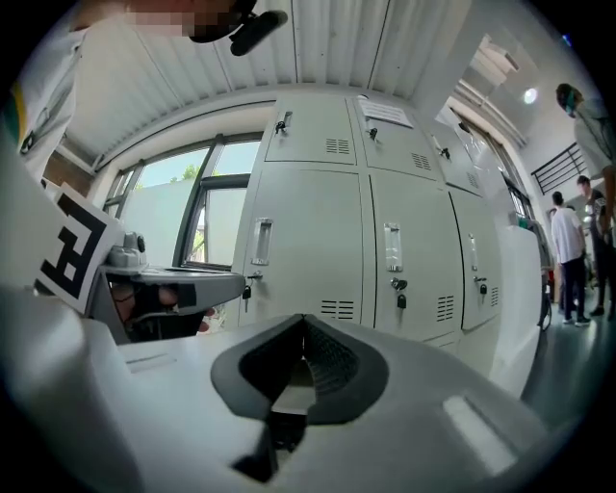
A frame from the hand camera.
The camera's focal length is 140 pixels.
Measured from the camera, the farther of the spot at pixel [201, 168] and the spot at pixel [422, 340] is the spot at pixel [201, 168].
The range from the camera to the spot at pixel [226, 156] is 1313 millimetres.
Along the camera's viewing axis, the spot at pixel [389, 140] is 381 millimetres out.
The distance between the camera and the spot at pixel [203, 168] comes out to 1161 millimetres.
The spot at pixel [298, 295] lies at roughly 284 millimetres from the camera.
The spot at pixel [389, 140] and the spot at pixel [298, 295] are 539 millimetres apart.
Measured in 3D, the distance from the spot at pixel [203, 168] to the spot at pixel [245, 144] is 514 millimetres.
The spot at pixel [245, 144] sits 1337 millimetres from the camera.
